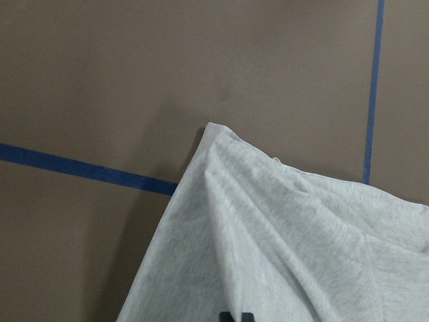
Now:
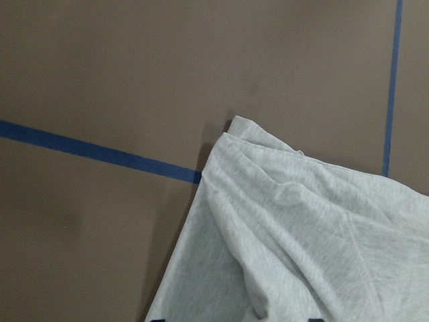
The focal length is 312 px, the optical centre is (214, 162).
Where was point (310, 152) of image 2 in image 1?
[285, 159]
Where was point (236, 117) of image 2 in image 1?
[209, 123]
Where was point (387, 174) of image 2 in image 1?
[368, 180]
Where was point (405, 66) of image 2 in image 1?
[387, 68]
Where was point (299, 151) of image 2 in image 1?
[276, 159]
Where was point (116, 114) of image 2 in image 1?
[76, 122]
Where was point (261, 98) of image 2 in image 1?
[233, 103]
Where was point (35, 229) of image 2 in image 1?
out of view
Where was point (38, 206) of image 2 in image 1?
out of view
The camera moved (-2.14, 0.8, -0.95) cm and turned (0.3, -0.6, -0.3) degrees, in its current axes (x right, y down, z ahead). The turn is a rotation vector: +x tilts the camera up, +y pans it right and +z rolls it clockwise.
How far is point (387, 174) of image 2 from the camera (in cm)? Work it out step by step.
In image 1: (368, 180)
Lens distortion: small
With the camera's turn undone = (368, 180) rotated by (-0.3, 0.6, 0.3) degrees = (372, 183)
Parallax in x = 372 - 387 = -15 px
Pixels from centre = 372 - 214 = 158 px
Depth = (focal length × move right - pixels from centre × move ahead) / parallax = (312 × (-2.14) - 158 × (-0.95)) / (-15) = (-667.68 - (-150.1)) / (-15) = -517.58 / (-15) = 34.5 cm
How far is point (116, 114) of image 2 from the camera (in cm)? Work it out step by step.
In image 1: (76, 122)
Lens distortion: small
With the camera's turn undone = (76, 122) rotated by (-0.3, 0.6, 0.3) degrees = (80, 123)
Parallax in x = 80 - 116 = -36 px
Pixels from centre = 80 - 214 = -134 px
Depth = (focal length × move right - pixels from centre × move ahead) / parallax = (312 × (-2.14) - (-134) × (-0.95)) / (-36) = (-667.68 - 127.3) / (-36) = -794.98 / (-36) = 22.1 cm
